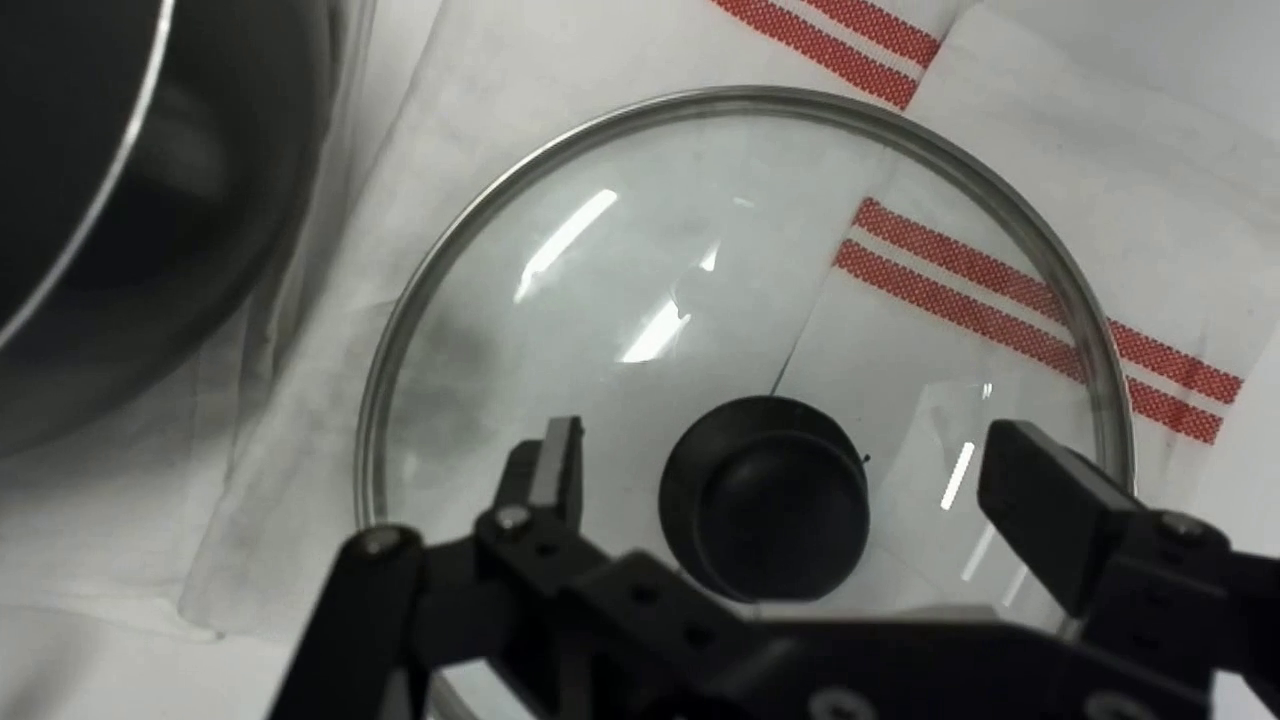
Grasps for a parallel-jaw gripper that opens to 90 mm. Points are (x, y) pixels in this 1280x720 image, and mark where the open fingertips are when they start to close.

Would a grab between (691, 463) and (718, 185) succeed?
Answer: No

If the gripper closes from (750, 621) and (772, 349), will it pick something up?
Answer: Yes

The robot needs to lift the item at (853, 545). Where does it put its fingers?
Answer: [[647, 566], [855, 403]]

